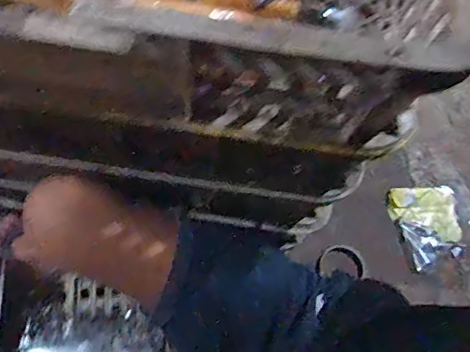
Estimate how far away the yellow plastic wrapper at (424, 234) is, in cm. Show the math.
Edge pixels: (421, 187), (421, 272)
Actual size ≈ 16.4 cm
Apparent size = 272 - 187 = 85 px
Focal length ≈ 480 px
Depth = focal length * actual size / apparent size = 480 * 16.4 / 85 = 92.6 cm
